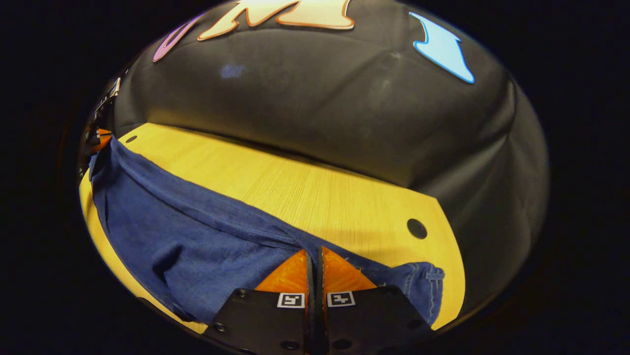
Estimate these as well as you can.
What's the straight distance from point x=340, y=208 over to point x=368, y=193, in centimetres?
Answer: 9.1
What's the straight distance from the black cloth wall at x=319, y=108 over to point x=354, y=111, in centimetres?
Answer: 6.8
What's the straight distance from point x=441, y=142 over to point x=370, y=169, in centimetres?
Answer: 21.2
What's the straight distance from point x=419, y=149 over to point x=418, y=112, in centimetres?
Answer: 10.1
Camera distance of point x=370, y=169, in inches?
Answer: 14.2
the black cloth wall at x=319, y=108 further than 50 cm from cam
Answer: No
